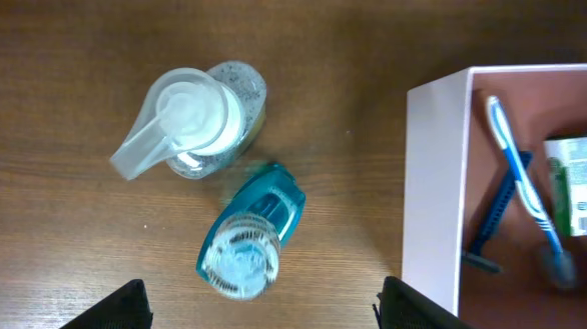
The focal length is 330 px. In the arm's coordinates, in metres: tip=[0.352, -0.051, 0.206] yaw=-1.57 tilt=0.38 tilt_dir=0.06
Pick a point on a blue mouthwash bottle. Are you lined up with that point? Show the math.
Blue mouthwash bottle: at (251, 230)
Where the gripper would land: (267, 254)
Error right in the picture ≈ -0.007 m
Error up in the picture ≈ 0.009 m
Picture right, in the arm's axes = (cos(yaw), sin(yaw)) = (cos(-1.57), sin(-1.57)) = (0.001, -1.000)
Picture up, in the arm's axes = (-sin(yaw), cos(yaw)) = (1.000, 0.001)
Move = error right × picture right + error up × picture up = -0.007 × (0.001, -1.000) + 0.009 × (1.000, 0.001) = (0.009, 0.007) m
Goal = tip + move = (0.352, -0.051) + (0.009, 0.007) = (0.361, -0.044) m
Distance to move = √(0.009² + 0.007²) = 0.011 m
Lined up (within 0.02 m)? 0.011 < 0.02, so yes
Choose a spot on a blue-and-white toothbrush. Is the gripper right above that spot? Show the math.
Blue-and-white toothbrush: at (557, 259)
Where the gripper would land: (267, 254)
Error right in the picture ≈ 0.256 m
Error up in the picture ≈ -0.049 m
Picture right, in the arm's axes = (cos(yaw), sin(yaw)) = (cos(-1.57), sin(-1.57)) = (0.001, -1.000)
Picture up, in the arm's axes = (-sin(yaw), cos(yaw)) = (1.000, 0.001)
Move = error right × picture right + error up × picture up = 0.256 × (0.001, -1.000) + (-0.049) × (1.000, 0.001) = (-0.049, -0.256) m
Goal = tip + move = (0.352, -0.051) + (-0.049, -0.256) = (0.303, -0.307) m
Distance to move = √((-0.049)² + (-0.256)²) = 0.261 m
Lined up (within 0.02 m)? 0.261 ≥ 0.02, so no
